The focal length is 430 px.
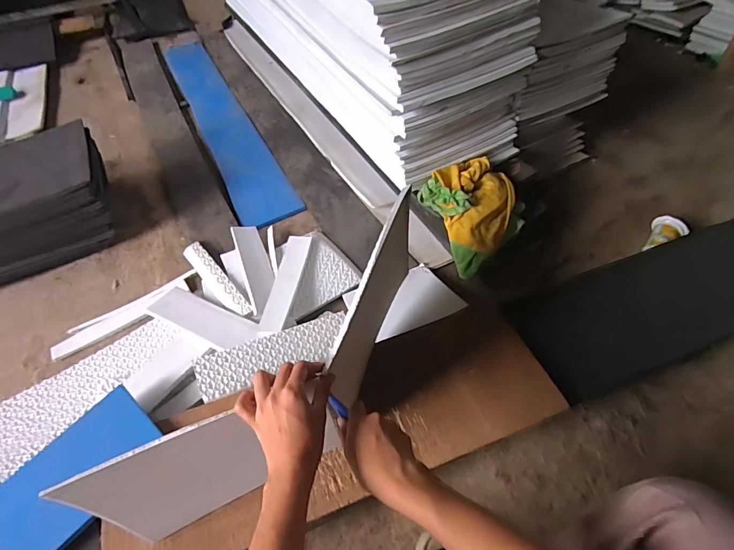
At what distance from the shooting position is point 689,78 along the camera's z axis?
4.808 feet

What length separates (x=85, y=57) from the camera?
171.8 centimetres

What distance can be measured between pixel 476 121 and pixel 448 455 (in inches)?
25.57

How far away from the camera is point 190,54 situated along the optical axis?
167.0 centimetres

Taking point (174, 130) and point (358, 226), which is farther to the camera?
point (174, 130)

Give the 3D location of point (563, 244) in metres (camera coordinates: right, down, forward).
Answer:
(0.475, -0.075, 1.034)

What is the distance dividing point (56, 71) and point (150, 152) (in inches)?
29.38

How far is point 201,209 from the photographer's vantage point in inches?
43.26

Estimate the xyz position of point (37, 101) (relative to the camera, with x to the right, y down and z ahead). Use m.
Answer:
(-1.135, -0.597, 1.476)

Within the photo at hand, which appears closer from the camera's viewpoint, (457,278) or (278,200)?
(457,278)

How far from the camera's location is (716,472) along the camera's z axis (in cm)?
68.3

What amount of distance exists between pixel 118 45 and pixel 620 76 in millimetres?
2011

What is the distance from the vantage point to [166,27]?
1.850 m

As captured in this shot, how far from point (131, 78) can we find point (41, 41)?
2.326 feet

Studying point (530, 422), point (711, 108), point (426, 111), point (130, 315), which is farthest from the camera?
point (711, 108)

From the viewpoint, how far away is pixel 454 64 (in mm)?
750

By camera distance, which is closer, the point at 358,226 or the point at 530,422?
the point at 530,422

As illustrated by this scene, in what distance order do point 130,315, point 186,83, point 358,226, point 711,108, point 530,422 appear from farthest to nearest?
point 186,83, point 711,108, point 358,226, point 130,315, point 530,422

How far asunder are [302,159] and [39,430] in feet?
2.743

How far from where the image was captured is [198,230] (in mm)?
1056

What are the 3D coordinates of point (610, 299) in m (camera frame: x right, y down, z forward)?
(0.480, 0.049, 0.846)

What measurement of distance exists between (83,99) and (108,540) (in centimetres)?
145.8

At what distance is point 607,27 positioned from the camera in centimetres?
87.6
